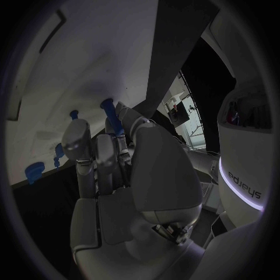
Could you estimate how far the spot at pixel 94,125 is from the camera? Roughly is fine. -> about 145 mm
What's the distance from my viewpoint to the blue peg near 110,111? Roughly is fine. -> about 111 mm
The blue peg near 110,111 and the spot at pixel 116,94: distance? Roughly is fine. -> about 23 mm
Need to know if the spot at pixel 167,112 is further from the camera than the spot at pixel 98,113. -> yes
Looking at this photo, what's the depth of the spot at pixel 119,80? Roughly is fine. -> about 87 mm
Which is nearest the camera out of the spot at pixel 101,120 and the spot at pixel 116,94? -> the spot at pixel 116,94
